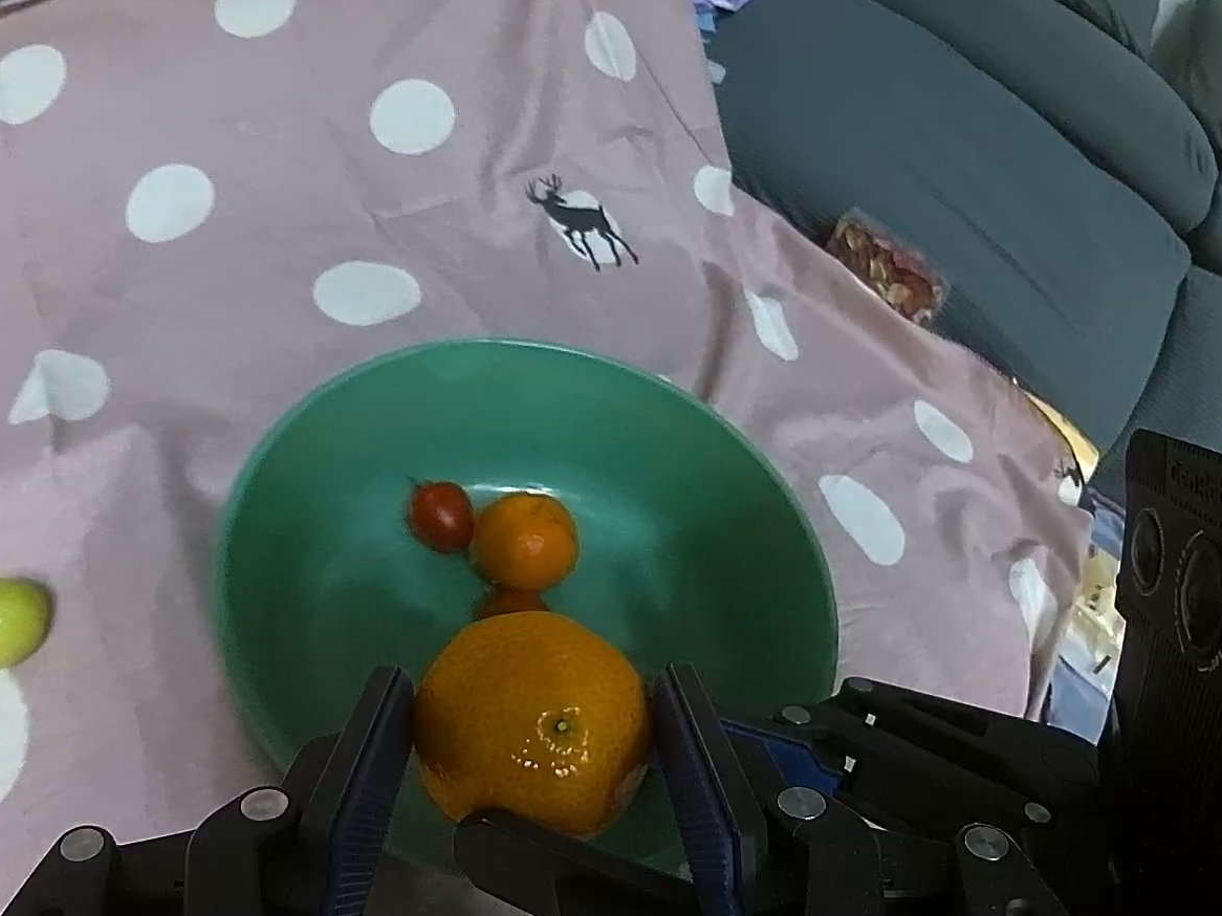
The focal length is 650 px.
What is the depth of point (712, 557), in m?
0.271
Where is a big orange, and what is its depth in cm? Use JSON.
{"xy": [529, 717], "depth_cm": 10.2}
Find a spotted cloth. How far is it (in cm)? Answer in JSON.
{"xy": [11, 310], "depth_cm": 30.6}
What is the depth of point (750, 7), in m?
0.563
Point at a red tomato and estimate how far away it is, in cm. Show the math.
Pixel: (441, 514)
Endpoints: (441, 482), (441, 552)
Size in the image = 552 − 482 = 70 px
True size ≈ 3.0 cm
Depth = focal length × true size / size in the image = 650 × 3.0 / 70 = 27.9 cm
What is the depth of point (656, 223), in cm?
51.2
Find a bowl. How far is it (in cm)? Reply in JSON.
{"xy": [703, 566], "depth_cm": 27.6}
